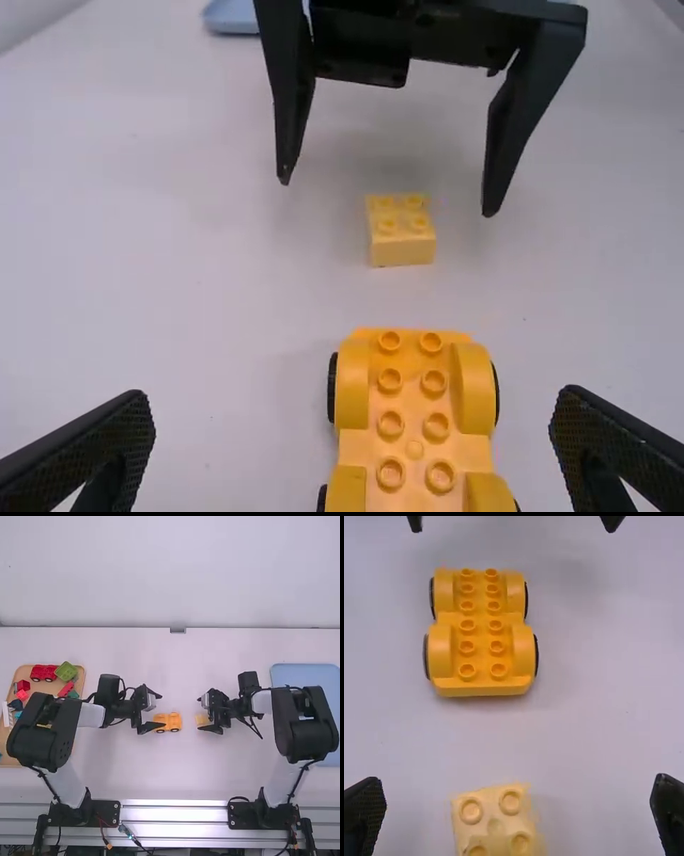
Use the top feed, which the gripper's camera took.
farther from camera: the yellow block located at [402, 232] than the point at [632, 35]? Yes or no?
No.
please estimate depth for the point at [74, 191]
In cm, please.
~26.4 cm.
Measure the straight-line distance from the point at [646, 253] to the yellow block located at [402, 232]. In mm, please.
~134 mm.
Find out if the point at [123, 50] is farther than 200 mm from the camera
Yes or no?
Yes.
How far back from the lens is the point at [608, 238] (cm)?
~23.0 cm.
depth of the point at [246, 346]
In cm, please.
~18.9 cm.
